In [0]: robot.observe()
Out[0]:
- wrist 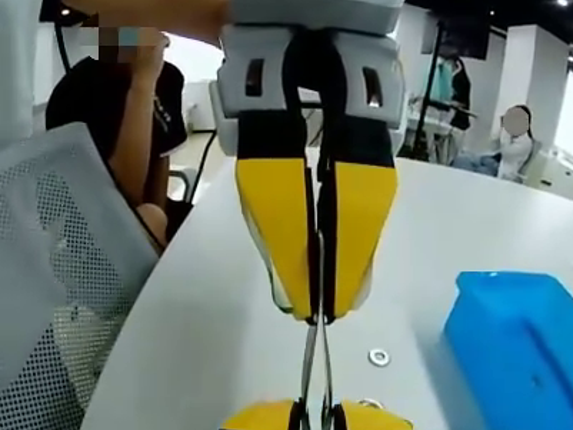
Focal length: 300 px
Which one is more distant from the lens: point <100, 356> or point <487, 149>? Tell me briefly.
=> Point <487, 149>.
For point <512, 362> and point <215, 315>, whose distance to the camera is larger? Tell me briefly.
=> Farther: point <215, 315>
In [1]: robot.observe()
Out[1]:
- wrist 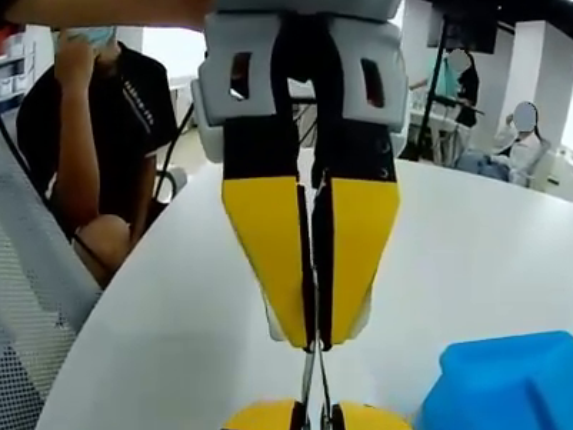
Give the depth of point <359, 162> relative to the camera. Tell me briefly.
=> I'd say 8.9cm.
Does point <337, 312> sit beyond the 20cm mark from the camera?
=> No
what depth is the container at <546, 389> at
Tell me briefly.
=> 13.1cm or so.
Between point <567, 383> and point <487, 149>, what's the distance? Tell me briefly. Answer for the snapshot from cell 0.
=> roughly 248.2cm
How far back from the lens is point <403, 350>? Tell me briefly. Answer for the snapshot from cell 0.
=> I'd estimate 18.9cm.
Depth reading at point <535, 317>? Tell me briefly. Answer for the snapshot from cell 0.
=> Approximately 19.9cm.
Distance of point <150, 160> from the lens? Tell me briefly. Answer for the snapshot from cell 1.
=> Depth: 80.6cm.
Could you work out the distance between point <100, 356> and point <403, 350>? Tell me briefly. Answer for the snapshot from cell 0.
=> That's roughly 24.3cm.
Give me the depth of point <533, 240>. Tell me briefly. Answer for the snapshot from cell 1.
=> Approximately 36.5cm.
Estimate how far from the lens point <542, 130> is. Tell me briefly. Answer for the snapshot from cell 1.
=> Roughly 289.2cm from the viewpoint.
